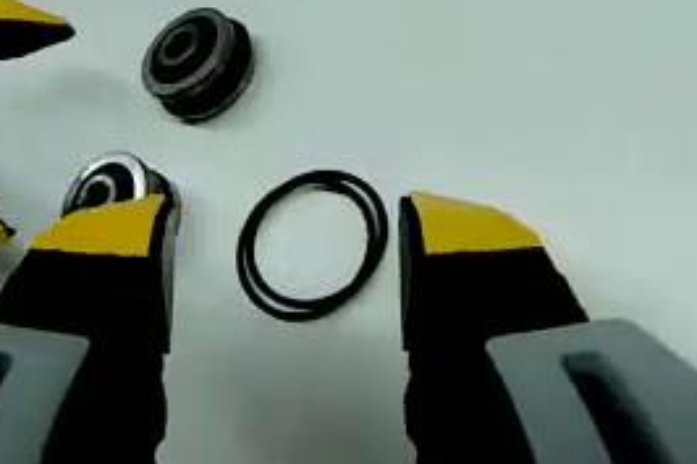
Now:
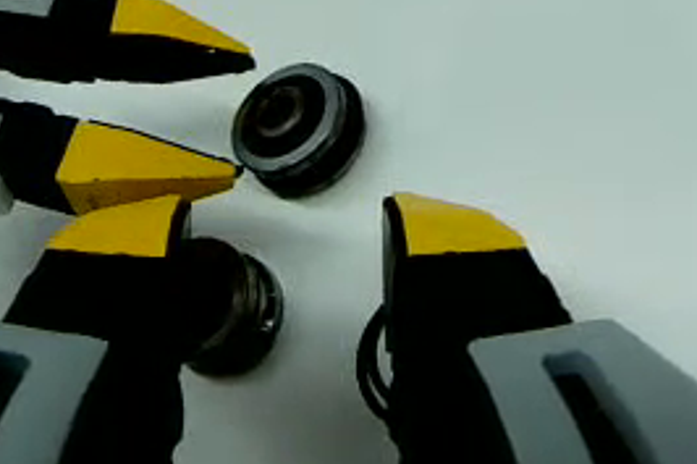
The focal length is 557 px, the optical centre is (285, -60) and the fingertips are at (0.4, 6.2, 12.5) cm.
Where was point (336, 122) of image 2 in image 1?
[224, 53]
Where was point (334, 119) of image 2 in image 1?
[222, 51]
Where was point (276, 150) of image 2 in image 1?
[174, 77]
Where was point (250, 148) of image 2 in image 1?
[155, 76]
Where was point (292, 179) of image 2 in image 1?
[187, 101]
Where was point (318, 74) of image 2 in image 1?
[215, 16]
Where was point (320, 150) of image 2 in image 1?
[211, 76]
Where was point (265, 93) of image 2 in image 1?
[170, 32]
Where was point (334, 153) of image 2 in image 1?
[223, 79]
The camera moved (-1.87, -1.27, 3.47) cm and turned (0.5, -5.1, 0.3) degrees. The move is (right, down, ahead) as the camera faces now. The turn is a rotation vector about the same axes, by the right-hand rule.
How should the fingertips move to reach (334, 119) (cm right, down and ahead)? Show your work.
Same point in image 1: (222, 51)
Lens distortion: too large to triangulate
Depth ≈ 15.8 cm
Right of the camera ≈ 1.4 cm
Down from the camera ≈ 5.3 cm
From the fingertips = (right, down, depth) − fingertips = (1.4, 5.3, 15.8) − (0.4, 6.2, 12.5) = (1.0, -0.9, 3.3) cm
Would the fingertips close on that exact spot? no
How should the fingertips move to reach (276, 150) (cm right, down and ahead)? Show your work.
Same point in image 1: (174, 77)
Lens distortion: too large to triangulate
Depth ≈ 15.9 cm
Right of the camera ≈ -0.3 cm
Down from the camera ≈ 6.3 cm
From the fingertips = (right, down, depth) − fingertips = (-0.3, 6.3, 15.9) − (0.4, 6.2, 12.5) = (-0.7, 0.1, 3.4) cm
Would the fingertips close on that exact spot? no
